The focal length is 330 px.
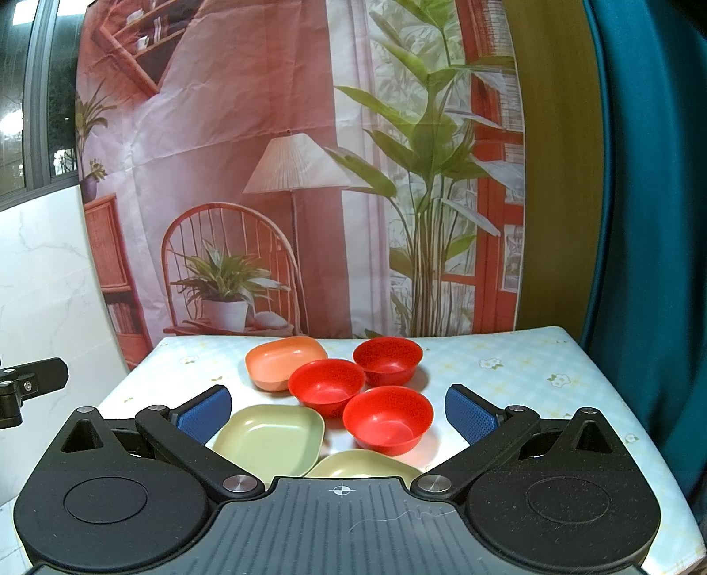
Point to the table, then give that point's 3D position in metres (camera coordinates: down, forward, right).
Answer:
(530, 376), at (0.119, 0.513, 0.341)

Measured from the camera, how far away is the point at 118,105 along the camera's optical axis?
64.8cm

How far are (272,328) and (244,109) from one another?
0.546 metres

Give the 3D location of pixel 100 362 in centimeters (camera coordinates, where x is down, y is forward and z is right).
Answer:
(20.7, 104.6, -94.8)

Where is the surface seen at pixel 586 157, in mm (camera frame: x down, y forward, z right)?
(-361, 559, 584)

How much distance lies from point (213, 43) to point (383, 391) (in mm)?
844

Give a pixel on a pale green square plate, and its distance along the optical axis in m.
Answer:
(270, 440), 0.444 m

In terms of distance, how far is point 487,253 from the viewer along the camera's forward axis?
2.148 feet

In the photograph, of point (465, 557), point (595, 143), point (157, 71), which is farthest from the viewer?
point (157, 71)

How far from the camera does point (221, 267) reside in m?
0.796

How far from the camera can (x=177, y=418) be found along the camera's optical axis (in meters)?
0.091

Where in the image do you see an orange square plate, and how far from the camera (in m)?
(283, 361), 0.634 m

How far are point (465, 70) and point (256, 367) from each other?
0.733m

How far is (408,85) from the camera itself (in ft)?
1.792

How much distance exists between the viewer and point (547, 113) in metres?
0.536

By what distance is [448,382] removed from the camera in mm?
538

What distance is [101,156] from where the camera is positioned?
2.359ft

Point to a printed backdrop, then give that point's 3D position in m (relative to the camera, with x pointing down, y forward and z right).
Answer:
(287,177), at (-0.287, 0.672, -0.114)

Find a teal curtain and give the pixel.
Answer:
[653,220]

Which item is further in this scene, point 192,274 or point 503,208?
point 192,274

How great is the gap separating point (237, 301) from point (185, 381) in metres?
0.284

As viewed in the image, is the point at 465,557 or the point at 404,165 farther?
the point at 404,165
